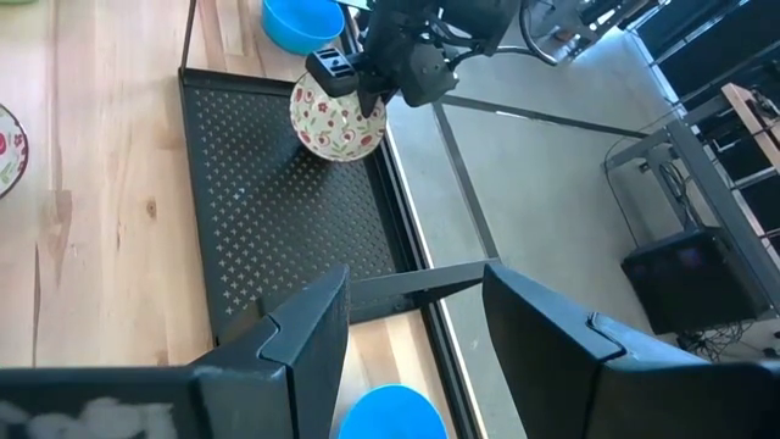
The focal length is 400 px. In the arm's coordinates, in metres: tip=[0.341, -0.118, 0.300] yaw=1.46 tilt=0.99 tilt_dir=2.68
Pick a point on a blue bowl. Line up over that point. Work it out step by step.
Blue bowl: pixel (390, 418)
Where the gripper would land: (237, 401)
Offset right in the image ≈ 0.144 m
Offset up in the image ≈ -0.009 m
Image right, in the arm's axes = (cos(yaw), sin(yaw)) = (cos(1.46), sin(1.46)) = (0.111, 0.994)
Image up, in the arm's axes = (-sin(yaw), cos(yaw)) = (-0.994, 0.111)
Move = offset right × image right + offset up × image up = 0.144 × (0.111, 0.994) + (-0.009) × (-0.994, 0.111) = (0.025, 0.142) m
Goal = tip + move = (0.341, -0.118) + (0.025, 0.142) = (0.366, 0.024) m
Length of the move = √(0.025² + 0.142²) = 0.144 m
Lined up to begin with (within 0.02 m)? 0.144 ≥ 0.02, so no
